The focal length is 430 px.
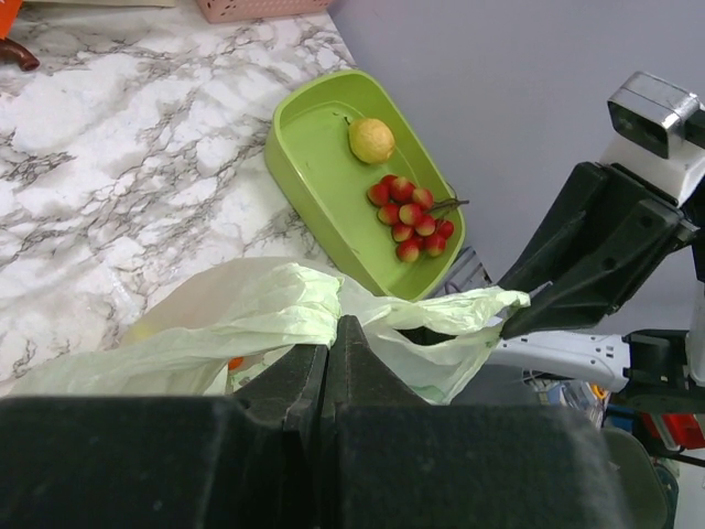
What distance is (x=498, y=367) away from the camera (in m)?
0.87

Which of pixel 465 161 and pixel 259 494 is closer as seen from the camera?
pixel 259 494

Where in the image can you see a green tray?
[307, 165]

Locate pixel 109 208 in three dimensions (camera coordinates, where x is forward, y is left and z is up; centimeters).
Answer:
(48.9, 28.1, 7.0)

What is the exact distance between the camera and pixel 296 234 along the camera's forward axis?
0.65 meters

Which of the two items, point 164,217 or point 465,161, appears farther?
point 465,161

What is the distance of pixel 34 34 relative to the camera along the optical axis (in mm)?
487

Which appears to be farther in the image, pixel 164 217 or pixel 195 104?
pixel 195 104

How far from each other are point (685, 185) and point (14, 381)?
558mm

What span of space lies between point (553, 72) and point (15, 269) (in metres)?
0.76

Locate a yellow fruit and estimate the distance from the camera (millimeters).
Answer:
[371,140], 716 millimeters

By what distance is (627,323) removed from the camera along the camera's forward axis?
82.5 centimetres

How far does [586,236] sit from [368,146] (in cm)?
48.2

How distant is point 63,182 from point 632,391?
0.70m

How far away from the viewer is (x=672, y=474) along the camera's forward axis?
2.12 meters

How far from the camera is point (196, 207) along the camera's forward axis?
0.56 m

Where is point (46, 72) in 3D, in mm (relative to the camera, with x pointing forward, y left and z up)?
(485, 351, 224)

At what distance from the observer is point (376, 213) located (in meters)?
0.76

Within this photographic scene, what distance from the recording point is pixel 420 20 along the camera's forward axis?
2.479ft
